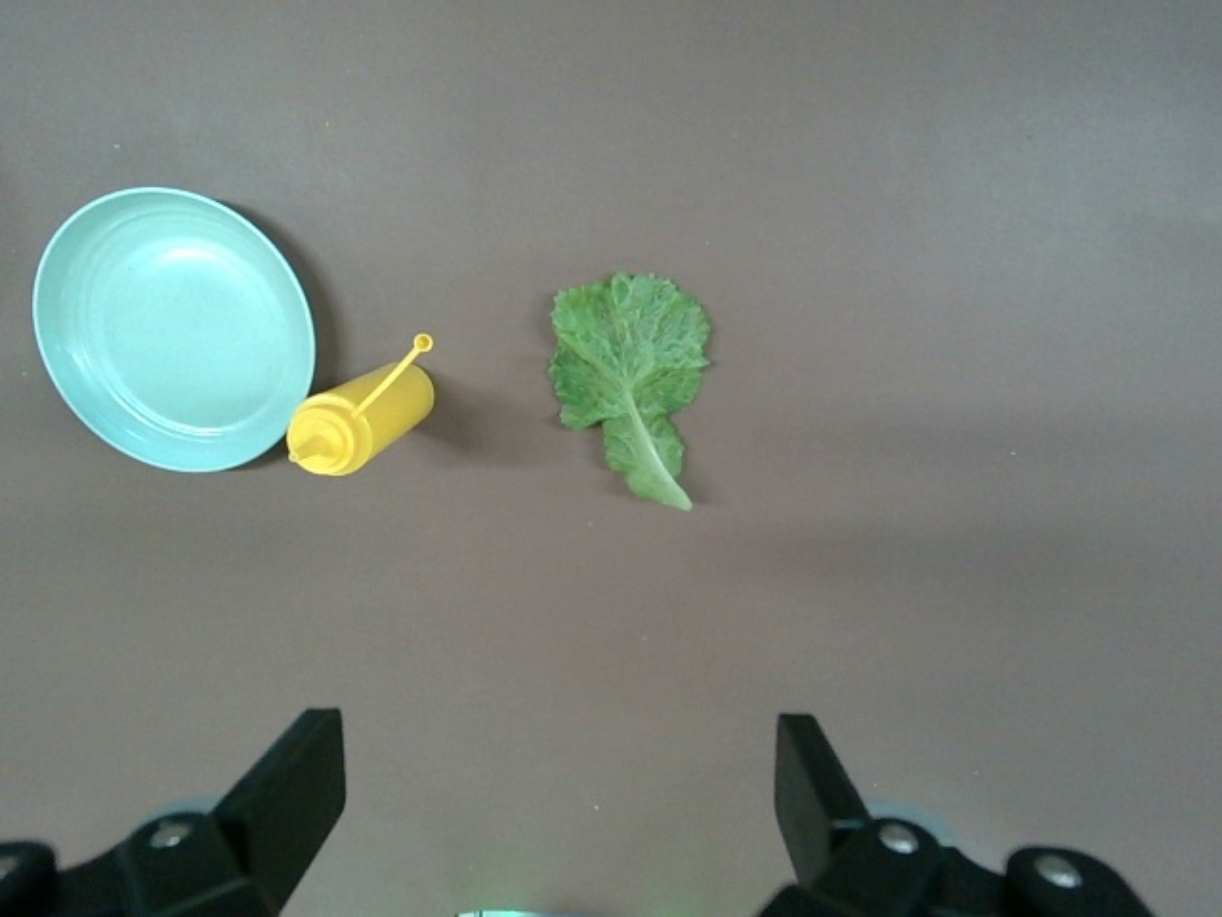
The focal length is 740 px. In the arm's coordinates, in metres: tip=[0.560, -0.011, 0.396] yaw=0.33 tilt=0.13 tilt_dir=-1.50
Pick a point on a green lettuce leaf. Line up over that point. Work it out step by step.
Green lettuce leaf: pixel (631, 362)
Spot straight below the gripper: (611, 420)
Gap right in the picture ≈ 0.014 m
Gap up in the picture ≈ 0.042 m
Picture right, in the arm's axes = (cos(yaw), sin(yaw)) = (cos(0.33), sin(0.33)) = (0.946, 0.324)
Picture up, in the arm's axes = (-sin(yaw), cos(yaw)) = (-0.324, 0.946)
Move = gap right × picture right + gap up × picture up = 0.014 × (0.946, 0.324) + 0.042 × (-0.324, 0.946) = (0.000, 0.044) m
Goal = tip + move = (0.560, -0.011) + (0.000, 0.044) = (0.560, 0.033) m
Distance to move = √(0.000² + 0.044²) = 0.044 m
Lined up to begin with (within 0.02 m)? 0.044 ≥ 0.02, so no
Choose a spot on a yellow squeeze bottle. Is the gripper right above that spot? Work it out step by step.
Yellow squeeze bottle: pixel (346, 425)
Spot straight below the gripper: (611, 420)
Gap right in the picture ≈ -0.140 m
Gap up in the picture ≈ 0.024 m
Picture right, in the arm's axes = (cos(yaw), sin(yaw)) = (cos(0.33), sin(0.33)) = (0.946, 0.324)
Picture up, in the arm's axes = (-sin(yaw), cos(yaw)) = (-0.324, 0.946)
Move = gap right × picture right + gap up × picture up = -0.140 × (0.946, 0.324) + 0.024 × (-0.324, 0.946) = (-0.140, -0.023) m
Goal = tip + move = (0.560, -0.011) + (-0.140, -0.023) = (0.420, -0.034) m
Distance to move = √((-0.140)² + (-0.023)²) = 0.142 m
Lined up (within 0.02 m)? 0.142 ≥ 0.02, so no
